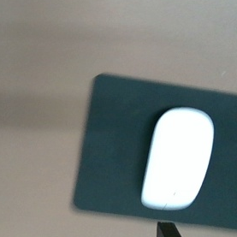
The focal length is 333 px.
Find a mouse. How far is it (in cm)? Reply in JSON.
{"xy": [176, 156], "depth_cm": 32.3}
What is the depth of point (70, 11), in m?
0.29
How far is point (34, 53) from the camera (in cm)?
30.7
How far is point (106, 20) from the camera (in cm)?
29.6
